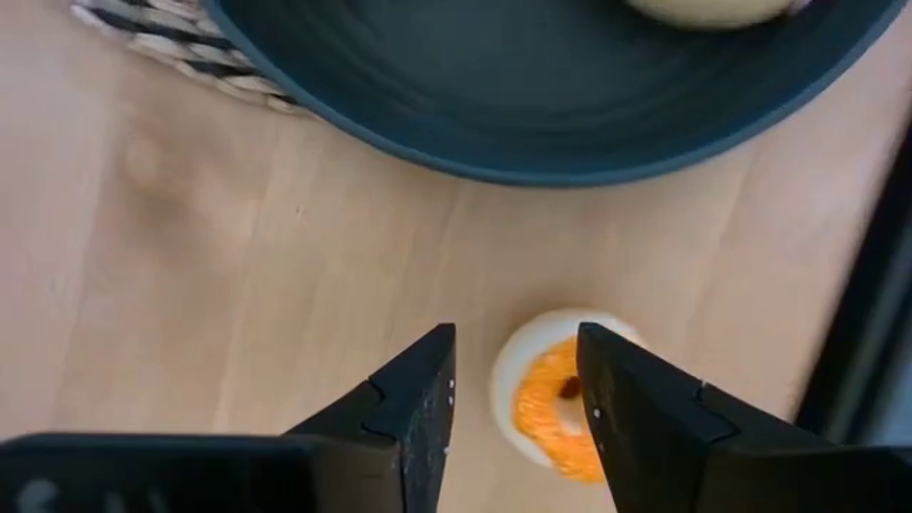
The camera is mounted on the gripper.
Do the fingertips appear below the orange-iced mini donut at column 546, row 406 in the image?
No.
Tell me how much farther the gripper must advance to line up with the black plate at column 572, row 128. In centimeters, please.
Approximately 4.8 centimeters.
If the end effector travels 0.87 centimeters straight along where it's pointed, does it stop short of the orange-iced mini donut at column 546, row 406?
Yes.
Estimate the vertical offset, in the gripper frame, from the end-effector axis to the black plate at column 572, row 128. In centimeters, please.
Up 4.5 centimeters.
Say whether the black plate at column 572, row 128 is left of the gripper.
No.
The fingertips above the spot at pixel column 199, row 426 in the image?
Yes.
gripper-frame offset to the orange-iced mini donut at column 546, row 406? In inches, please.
Right 0.7 inches / down 1.4 inches / forward 0.9 inches.
